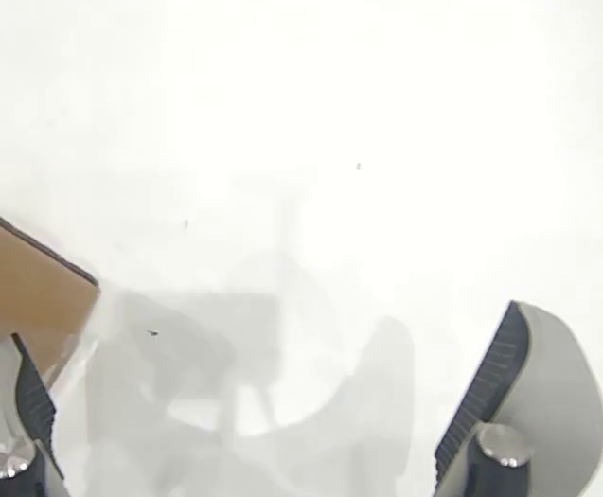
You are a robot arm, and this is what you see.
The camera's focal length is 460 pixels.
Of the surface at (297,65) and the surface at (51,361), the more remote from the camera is the surface at (297,65).
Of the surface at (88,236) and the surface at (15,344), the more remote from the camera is the surface at (88,236).
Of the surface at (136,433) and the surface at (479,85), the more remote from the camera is the surface at (479,85).
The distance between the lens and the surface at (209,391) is 6.6 in.
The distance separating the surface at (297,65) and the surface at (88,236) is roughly 4.7 in.
